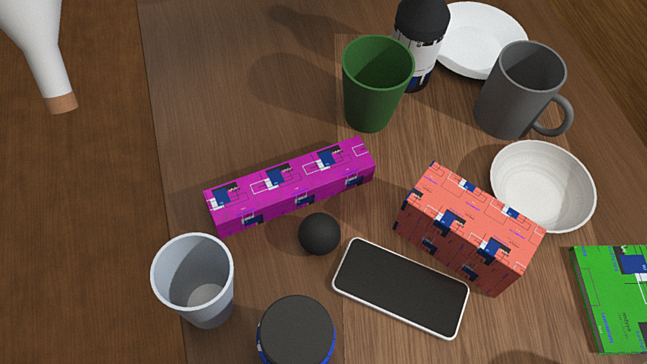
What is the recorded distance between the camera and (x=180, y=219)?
597 millimetres

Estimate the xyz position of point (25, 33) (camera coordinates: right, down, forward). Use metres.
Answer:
(-0.277, -0.138, 0.477)

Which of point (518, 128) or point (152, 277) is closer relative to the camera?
point (152, 277)

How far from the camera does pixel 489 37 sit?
0.764 metres

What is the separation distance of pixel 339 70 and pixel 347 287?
0.317 meters

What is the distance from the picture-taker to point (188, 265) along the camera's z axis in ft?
1.676

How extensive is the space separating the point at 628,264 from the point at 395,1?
1.619 feet

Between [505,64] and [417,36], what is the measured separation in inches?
5.19

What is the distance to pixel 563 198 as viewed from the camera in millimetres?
632

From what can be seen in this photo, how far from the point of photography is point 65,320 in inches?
54.59

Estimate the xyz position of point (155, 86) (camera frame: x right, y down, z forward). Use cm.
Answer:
(-22.6, -12.9, 69.0)

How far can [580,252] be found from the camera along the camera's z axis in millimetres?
591

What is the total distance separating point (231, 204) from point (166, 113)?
187 millimetres

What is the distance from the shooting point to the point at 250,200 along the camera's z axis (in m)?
0.570

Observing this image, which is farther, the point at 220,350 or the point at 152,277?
the point at 220,350

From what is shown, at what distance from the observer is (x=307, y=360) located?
435 mm

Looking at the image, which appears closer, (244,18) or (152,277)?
(152,277)

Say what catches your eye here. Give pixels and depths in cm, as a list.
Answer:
- box [468, 230]: 52.4 cm
- jar [295, 332]: 44.6 cm
- ball [319, 233]: 54.8 cm
- bowl [544, 185]: 64.3 cm
